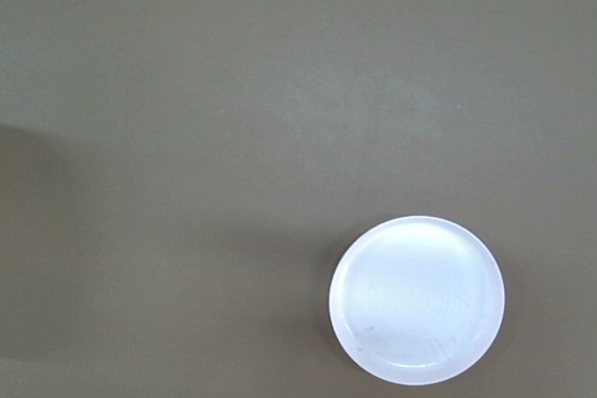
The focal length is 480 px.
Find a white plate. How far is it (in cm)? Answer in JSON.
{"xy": [418, 287], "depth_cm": 51.5}
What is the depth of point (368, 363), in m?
0.524
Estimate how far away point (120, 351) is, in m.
0.541
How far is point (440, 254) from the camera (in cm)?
50.6
